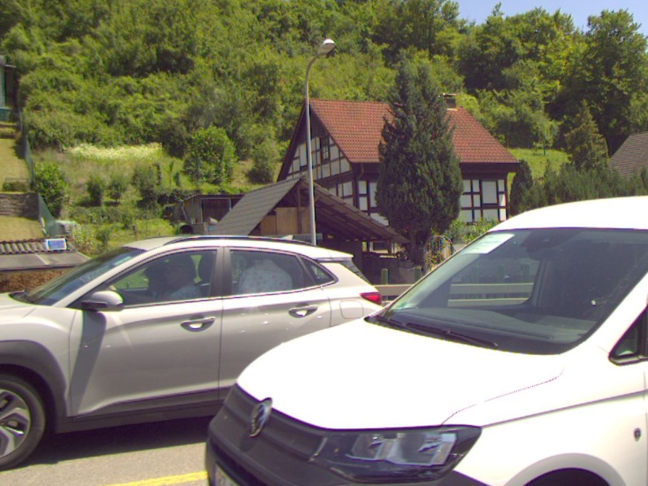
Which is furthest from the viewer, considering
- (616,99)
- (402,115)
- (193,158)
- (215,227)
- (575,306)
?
(616,99)

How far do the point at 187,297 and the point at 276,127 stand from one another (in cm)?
5345

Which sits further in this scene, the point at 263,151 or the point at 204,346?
the point at 263,151

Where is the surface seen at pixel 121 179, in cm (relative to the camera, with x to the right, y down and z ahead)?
(-1037, -311, 3755)

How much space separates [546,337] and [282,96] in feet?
198

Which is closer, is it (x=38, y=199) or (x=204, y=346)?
(x=204, y=346)

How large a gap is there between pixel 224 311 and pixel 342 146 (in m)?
30.1

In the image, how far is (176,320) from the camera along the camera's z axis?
5.33 m

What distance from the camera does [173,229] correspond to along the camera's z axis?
3423 cm

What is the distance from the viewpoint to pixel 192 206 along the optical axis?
34814 mm

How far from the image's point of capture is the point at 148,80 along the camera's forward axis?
5261 centimetres

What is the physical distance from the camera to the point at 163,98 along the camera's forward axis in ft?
169

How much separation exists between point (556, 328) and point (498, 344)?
0.35m

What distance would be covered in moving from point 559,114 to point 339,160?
42766mm

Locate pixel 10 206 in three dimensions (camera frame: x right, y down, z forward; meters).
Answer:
(-15.13, -1.71, 35.64)

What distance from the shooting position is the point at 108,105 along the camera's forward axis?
163ft

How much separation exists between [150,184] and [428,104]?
1617cm

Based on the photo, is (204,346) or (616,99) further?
(616,99)

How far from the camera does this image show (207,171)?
44828 millimetres

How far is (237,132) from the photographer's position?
51.7 m

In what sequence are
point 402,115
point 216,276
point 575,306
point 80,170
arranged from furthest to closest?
point 80,170 → point 402,115 → point 216,276 → point 575,306

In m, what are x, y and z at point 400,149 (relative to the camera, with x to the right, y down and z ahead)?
(3.03, -3.51, 27.69)

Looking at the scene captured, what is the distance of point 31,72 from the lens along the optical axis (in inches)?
2057
